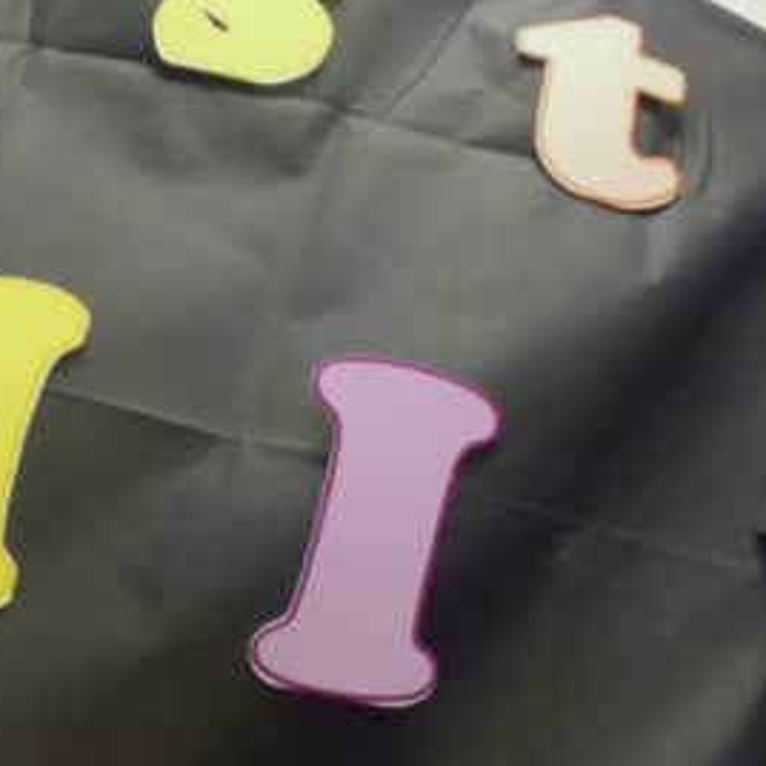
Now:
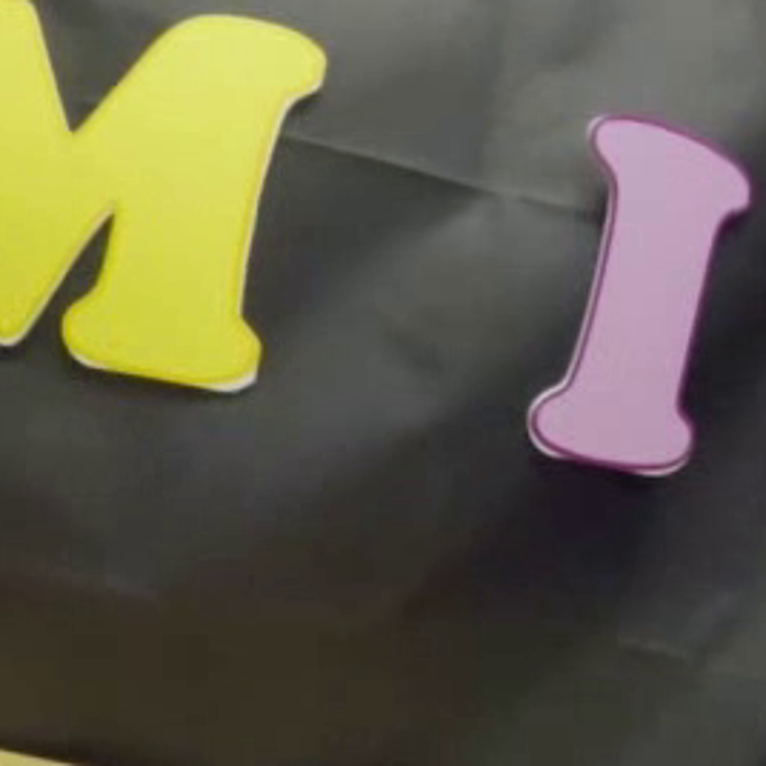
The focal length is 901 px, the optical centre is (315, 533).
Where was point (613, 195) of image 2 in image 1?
[337, 439]
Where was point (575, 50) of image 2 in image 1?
[333, 296]
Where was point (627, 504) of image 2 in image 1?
[375, 734]
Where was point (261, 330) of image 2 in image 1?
[19, 557]
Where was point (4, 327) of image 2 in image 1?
out of view
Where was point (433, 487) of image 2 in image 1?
[157, 710]
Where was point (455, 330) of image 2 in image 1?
[185, 564]
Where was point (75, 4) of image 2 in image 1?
out of view
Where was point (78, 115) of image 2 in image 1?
out of view
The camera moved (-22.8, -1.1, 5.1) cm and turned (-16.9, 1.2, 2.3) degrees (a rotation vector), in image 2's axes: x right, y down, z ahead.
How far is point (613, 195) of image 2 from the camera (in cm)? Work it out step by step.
Same point in image 1: (337, 439)
Lens distortion: too large to triangulate
Depth ≈ 64.8 cm
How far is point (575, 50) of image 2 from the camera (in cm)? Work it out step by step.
Same point in image 1: (333, 296)
Lens distortion: too large to triangulate
Depth ≈ 63.2 cm
